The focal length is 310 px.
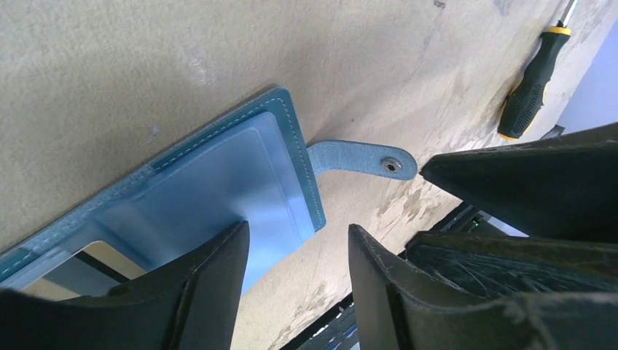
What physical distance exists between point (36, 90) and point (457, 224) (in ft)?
1.449

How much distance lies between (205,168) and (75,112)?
0.043m

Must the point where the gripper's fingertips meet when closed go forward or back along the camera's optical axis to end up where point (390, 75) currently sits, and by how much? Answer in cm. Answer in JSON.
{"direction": "forward", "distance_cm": 2.2}

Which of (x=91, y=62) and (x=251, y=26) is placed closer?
(x=91, y=62)

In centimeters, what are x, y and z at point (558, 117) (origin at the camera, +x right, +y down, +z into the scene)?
(41.2, -10.1, 52.2)

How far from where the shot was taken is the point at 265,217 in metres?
0.152

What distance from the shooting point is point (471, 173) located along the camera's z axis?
138 millimetres

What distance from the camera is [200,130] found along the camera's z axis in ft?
0.381

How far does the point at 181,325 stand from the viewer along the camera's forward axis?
0.233ft

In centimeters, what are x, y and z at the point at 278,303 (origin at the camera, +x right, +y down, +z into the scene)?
(-2.6, 9.2, 22.9)

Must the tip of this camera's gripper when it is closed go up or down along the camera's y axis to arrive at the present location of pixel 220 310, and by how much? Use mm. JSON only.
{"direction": "down", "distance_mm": 19}

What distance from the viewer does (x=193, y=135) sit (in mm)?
114

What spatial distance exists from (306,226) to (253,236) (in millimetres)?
36

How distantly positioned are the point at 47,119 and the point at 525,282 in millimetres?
149

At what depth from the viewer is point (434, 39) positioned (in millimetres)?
180

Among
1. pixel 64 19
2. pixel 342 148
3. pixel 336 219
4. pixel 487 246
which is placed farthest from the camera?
pixel 336 219

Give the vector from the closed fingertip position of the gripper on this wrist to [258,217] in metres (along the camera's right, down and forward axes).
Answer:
(-0.018, -0.005, 0.000)

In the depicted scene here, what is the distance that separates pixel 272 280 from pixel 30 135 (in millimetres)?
153

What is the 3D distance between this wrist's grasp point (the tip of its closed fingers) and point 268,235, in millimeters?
21

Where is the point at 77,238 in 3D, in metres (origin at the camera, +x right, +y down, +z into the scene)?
(-0.077, 0.020, 0.101)

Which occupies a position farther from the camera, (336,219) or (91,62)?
(336,219)

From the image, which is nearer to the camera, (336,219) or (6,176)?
(6,176)

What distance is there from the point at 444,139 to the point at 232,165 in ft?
0.664

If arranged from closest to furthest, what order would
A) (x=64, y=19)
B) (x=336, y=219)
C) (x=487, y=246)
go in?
(x=64, y=19), (x=487, y=246), (x=336, y=219)

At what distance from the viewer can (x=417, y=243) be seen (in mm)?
110

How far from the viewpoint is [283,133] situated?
5.29 inches

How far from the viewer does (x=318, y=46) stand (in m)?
0.130
